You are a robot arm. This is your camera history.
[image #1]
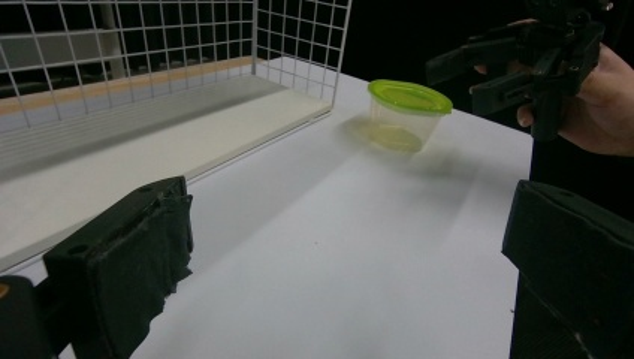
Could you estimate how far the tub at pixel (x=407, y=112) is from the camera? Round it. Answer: Roughly 37 cm.
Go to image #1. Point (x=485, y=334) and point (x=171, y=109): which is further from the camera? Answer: Point (x=171, y=109).
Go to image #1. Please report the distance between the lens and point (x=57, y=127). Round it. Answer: Roughly 31 cm.
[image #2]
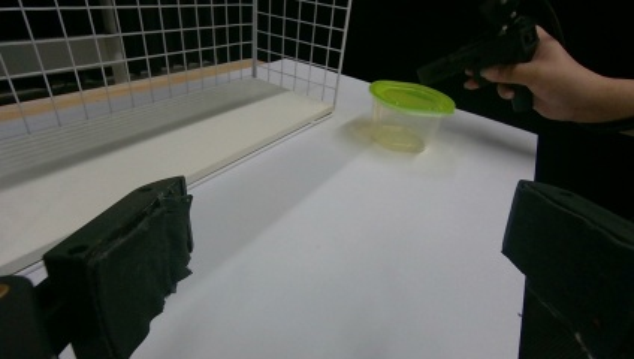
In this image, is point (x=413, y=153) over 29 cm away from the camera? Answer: Yes.
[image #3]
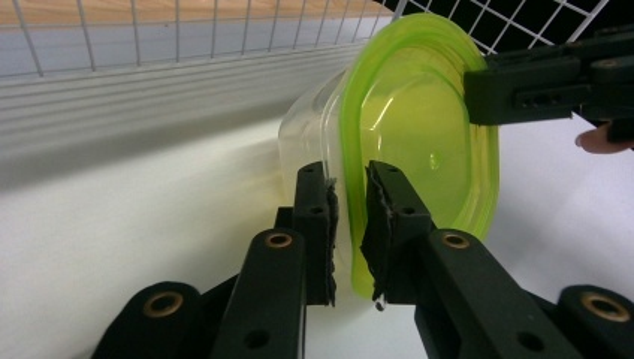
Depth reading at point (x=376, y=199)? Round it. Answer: Roughly 9 cm.
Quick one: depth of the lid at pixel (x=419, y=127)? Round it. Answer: Roughly 14 cm.
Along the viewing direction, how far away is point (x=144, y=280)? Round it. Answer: Roughly 13 cm.
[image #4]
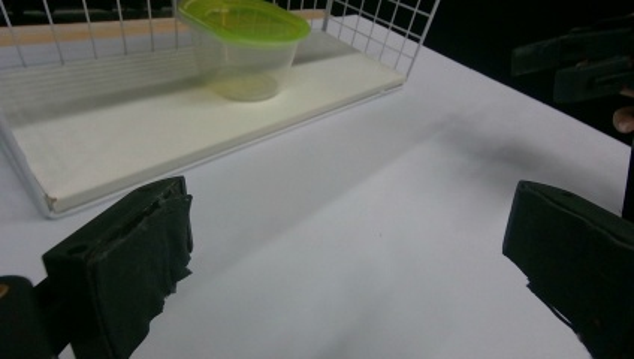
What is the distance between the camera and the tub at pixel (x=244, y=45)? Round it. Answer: Roughly 24 cm.
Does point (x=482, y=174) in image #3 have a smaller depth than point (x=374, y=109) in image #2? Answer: Yes.
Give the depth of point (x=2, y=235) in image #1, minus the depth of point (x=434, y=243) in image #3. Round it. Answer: 13 cm.
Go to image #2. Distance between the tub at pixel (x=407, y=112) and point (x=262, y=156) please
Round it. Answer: Roughly 17 cm.
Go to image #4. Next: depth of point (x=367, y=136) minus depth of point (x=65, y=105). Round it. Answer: Roughly 9 cm.
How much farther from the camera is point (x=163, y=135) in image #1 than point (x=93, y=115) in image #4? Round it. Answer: 10 cm.
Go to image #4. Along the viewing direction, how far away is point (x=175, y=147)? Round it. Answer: Roughly 23 cm.
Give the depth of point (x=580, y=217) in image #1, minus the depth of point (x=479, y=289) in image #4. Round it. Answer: -14 cm.
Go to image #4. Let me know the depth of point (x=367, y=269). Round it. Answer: Roughly 20 cm.
